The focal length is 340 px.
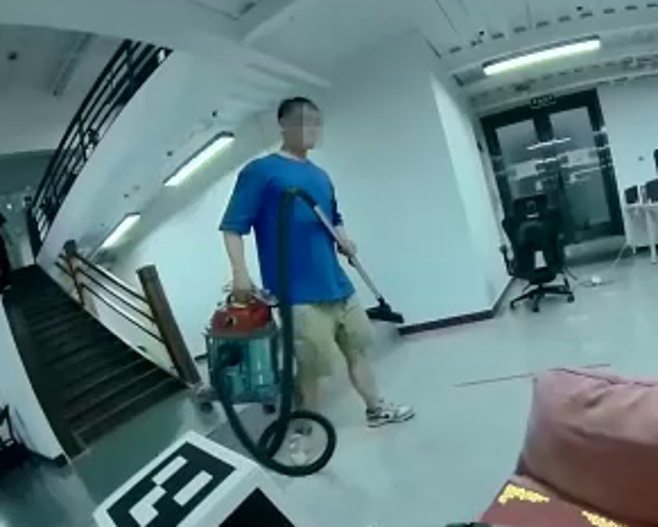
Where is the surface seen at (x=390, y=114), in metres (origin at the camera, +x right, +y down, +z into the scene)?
(0.502, -1.449, 3.349)

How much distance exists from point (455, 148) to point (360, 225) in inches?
47.70

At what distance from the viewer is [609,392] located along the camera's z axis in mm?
273

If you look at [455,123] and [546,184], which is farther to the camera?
[546,184]

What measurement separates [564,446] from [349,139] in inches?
143.03

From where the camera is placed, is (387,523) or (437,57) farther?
(437,57)

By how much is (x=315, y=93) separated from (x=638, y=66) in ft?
13.86

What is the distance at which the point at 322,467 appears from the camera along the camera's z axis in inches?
57.46

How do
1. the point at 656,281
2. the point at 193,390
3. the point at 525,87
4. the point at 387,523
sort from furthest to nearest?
the point at 525,87 > the point at 193,390 > the point at 656,281 > the point at 387,523

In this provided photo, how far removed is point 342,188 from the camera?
12.222ft

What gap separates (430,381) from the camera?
202.2 centimetres

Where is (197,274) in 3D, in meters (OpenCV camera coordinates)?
(-1.880, 0.113, 5.278)

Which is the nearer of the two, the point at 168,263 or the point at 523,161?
the point at 523,161

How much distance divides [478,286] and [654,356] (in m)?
1.90

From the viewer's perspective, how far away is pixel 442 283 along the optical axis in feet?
10.57

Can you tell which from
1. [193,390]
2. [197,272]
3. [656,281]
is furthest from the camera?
[197,272]

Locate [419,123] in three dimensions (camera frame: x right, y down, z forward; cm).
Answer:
(75.7, -133.9, 319.8)

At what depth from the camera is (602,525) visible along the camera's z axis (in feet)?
0.67

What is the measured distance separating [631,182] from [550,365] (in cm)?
422.6

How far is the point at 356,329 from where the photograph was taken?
1.69m

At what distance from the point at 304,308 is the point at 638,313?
223.0 cm

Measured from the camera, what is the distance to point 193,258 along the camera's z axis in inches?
207.89

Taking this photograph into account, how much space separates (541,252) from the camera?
2.59 meters
